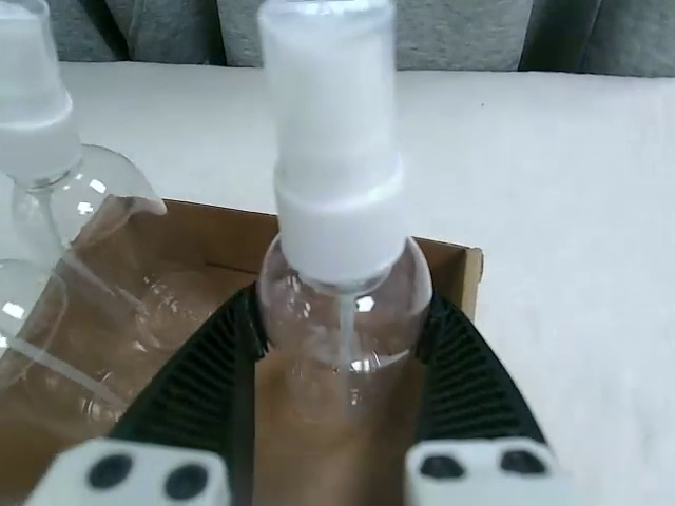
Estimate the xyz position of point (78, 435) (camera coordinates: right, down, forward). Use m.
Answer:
(-0.104, 0.071, 0.184)

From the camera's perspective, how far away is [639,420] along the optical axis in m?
0.189

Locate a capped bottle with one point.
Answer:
(338,211)

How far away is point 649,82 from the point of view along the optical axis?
0.983ft

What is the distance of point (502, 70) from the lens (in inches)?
12.07

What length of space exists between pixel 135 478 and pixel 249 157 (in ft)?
0.782

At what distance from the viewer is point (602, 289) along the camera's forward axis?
222 mm

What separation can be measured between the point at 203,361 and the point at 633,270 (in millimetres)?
208

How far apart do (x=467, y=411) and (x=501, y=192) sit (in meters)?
0.190

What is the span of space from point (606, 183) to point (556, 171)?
0.026 meters

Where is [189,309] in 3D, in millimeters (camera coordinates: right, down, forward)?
(-71, 25, 213)

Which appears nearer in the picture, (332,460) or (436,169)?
(332,460)

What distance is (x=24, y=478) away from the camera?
164mm

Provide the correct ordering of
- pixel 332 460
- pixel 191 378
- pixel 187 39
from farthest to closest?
pixel 187 39 → pixel 332 460 → pixel 191 378

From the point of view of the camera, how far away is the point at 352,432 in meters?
0.192

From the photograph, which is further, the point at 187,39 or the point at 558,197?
the point at 187,39

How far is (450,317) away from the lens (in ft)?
0.412

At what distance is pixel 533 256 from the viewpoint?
9.24 inches
